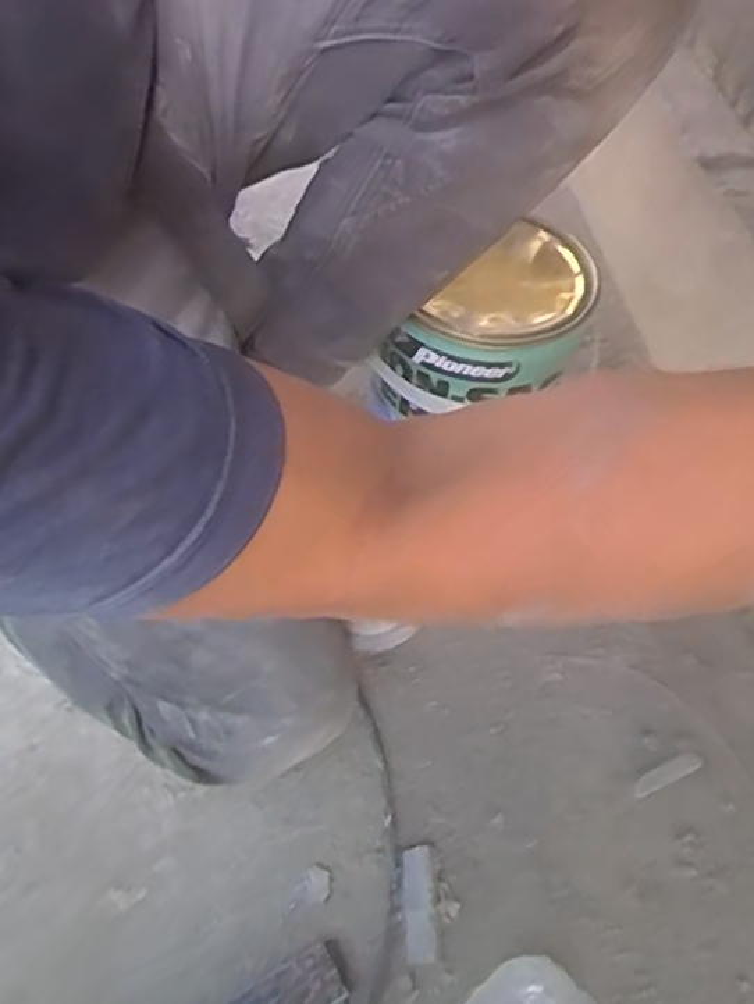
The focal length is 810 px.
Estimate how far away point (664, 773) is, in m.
0.562
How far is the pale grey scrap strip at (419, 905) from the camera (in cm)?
49.7
